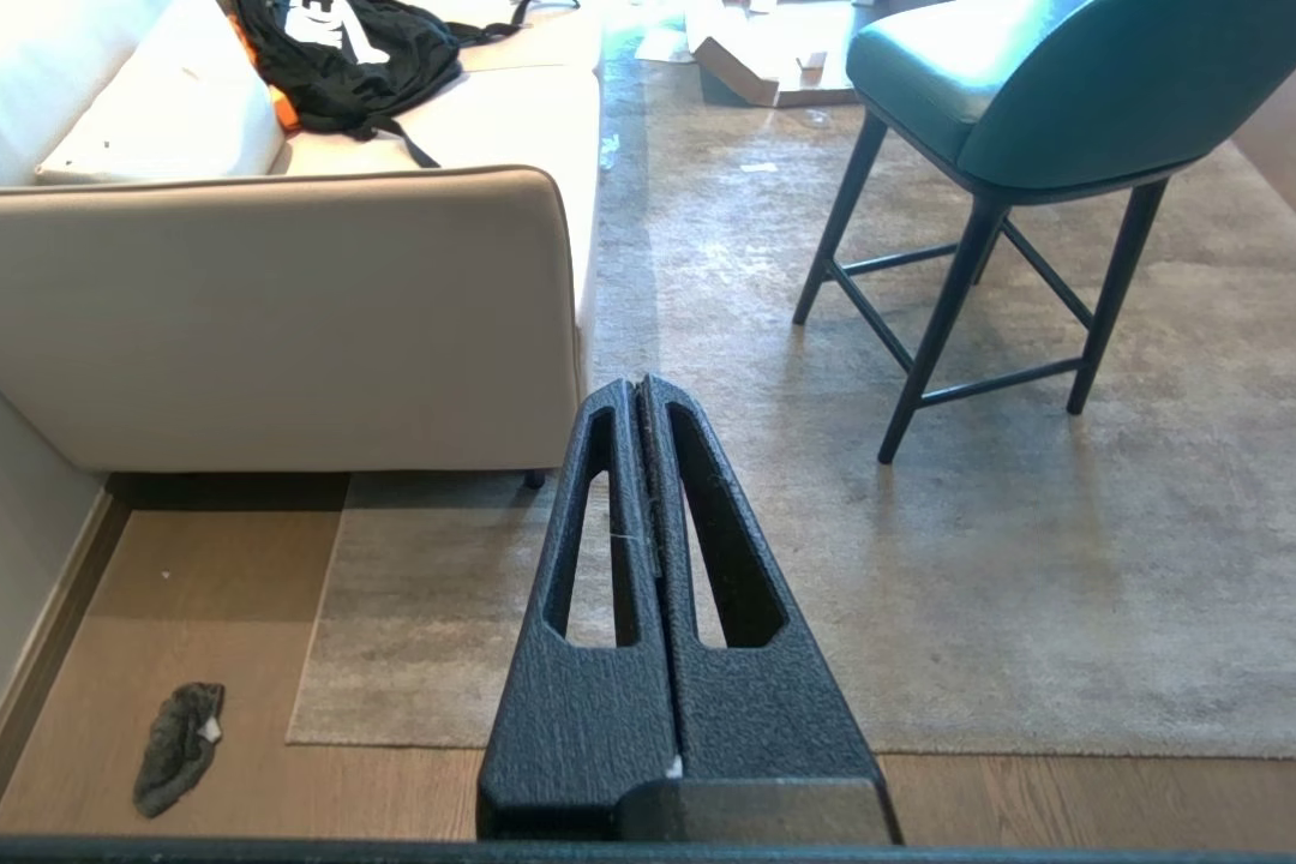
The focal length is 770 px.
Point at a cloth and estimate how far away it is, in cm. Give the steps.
Position in the image: (180, 743)
Edges: (147, 740), (213, 759)
Size in pixels = √((213 - 147)² + (759 - 740)²) = 69 px
True size ≈ 10.2 cm
Distance from the camera = focal length · true size / size in pixels = 770 · 10.2 / 69 = 113.8 cm
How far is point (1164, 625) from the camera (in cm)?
116.6
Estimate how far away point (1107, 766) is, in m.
1.054
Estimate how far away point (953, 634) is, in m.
1.167
